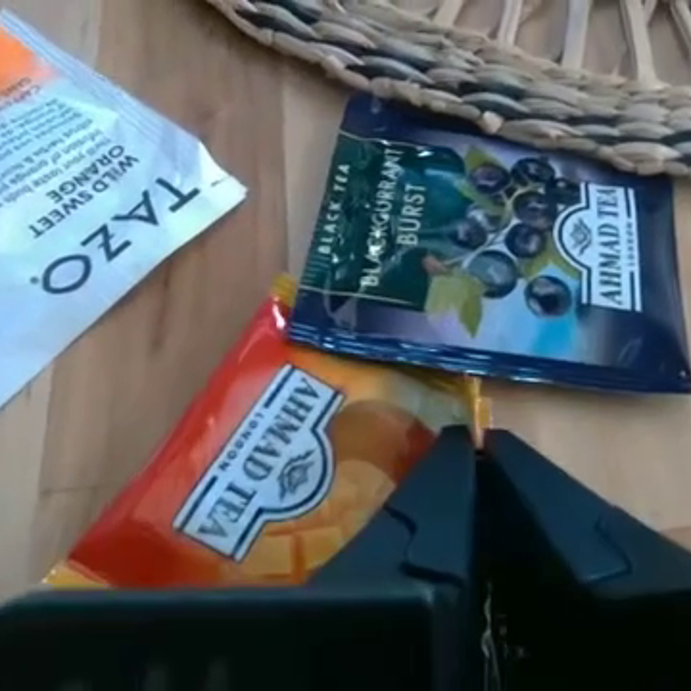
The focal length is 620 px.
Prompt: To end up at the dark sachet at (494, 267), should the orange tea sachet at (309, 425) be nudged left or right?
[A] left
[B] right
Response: B

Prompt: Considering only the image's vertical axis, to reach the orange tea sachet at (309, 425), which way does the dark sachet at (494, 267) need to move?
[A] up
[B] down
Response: B

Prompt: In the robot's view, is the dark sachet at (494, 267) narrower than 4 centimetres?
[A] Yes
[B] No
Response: B

